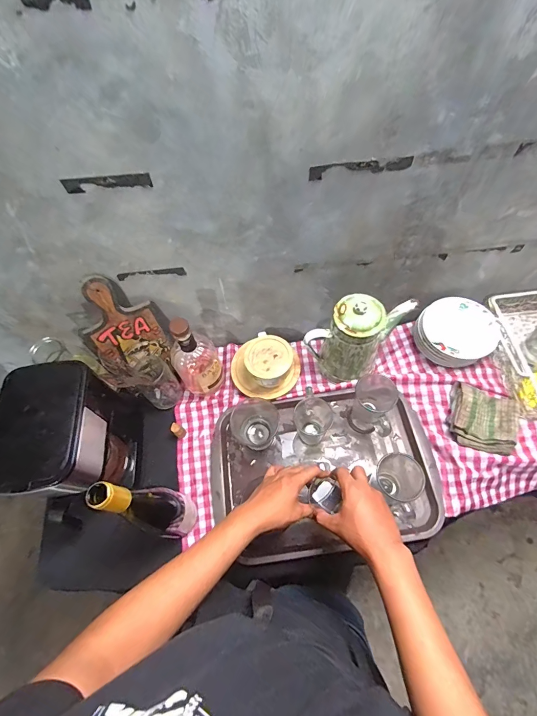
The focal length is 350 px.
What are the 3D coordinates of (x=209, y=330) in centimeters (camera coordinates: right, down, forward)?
(-13.9, -6.5, 82.2)

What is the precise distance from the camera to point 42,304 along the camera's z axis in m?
0.693

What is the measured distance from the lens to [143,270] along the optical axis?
0.632m

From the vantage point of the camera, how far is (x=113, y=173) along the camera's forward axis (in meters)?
0.472

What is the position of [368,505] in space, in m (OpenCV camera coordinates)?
(0.137, 0.202, 0.476)

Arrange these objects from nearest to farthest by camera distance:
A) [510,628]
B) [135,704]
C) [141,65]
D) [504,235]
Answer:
[135,704] → [141,65] → [504,235] → [510,628]

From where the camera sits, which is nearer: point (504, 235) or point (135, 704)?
point (135, 704)

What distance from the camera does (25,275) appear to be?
619 mm

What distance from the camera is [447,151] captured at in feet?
1.604

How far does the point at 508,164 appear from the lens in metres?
0.515

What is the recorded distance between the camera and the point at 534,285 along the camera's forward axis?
30.38 inches

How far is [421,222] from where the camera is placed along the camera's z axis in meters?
0.596

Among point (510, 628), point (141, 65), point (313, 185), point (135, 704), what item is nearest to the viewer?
point (135, 704)

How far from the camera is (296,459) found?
720mm

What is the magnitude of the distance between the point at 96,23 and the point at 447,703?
72.8 centimetres

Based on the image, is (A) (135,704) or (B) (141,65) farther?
(B) (141,65)

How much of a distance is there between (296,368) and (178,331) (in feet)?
0.945

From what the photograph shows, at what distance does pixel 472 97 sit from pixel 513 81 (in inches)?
1.78

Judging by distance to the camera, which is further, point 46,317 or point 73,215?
point 46,317

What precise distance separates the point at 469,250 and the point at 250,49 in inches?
20.24

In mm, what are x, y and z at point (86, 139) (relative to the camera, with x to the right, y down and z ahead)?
(-226, -271, 430)

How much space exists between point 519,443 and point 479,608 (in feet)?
2.873

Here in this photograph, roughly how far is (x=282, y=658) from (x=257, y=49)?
61.0 centimetres
